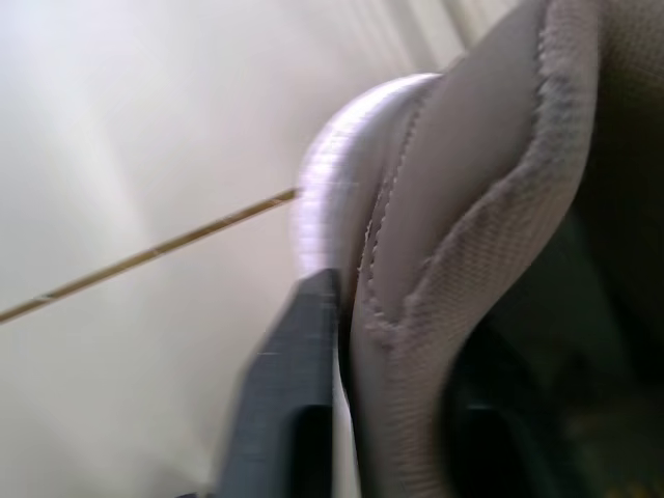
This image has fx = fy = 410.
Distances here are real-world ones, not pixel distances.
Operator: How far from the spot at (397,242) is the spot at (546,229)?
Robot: roughly 2.0 cm
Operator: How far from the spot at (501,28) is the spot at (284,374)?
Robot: roughly 6.1 cm
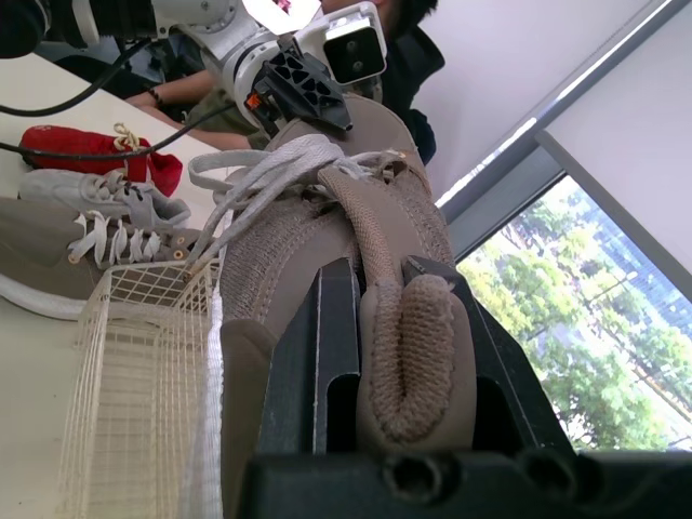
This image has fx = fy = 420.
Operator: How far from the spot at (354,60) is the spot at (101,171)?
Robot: roughly 31.9 cm
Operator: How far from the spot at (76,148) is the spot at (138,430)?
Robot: roughly 30.1 cm
